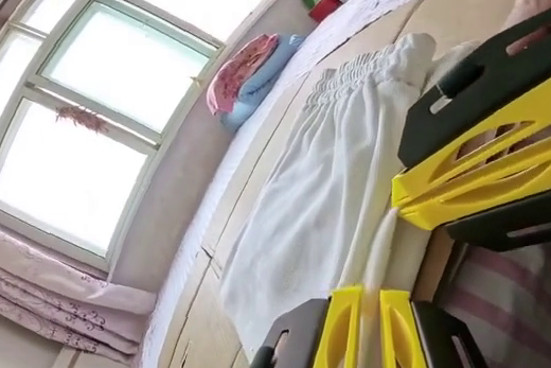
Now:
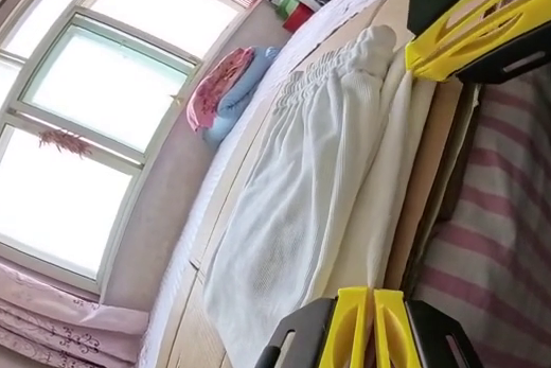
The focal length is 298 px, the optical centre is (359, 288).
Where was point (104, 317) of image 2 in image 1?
[111, 295]
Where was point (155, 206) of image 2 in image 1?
[169, 187]
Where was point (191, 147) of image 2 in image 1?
[208, 131]
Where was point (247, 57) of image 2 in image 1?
[271, 44]
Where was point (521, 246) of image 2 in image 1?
[547, 272]
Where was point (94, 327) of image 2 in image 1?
[101, 304]
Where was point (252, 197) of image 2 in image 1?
[276, 195]
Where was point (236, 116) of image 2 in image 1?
[257, 102]
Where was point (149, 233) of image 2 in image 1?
[162, 215]
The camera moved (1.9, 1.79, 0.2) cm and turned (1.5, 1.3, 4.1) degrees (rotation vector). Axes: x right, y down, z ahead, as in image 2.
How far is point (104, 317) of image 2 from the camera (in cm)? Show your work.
In image 1: (111, 295)
Lens distortion: too large to triangulate
Depth ≈ 173.9 cm
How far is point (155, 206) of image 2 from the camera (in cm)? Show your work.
In image 1: (169, 187)
Lens distortion: too large to triangulate
Depth ≈ 200.4 cm
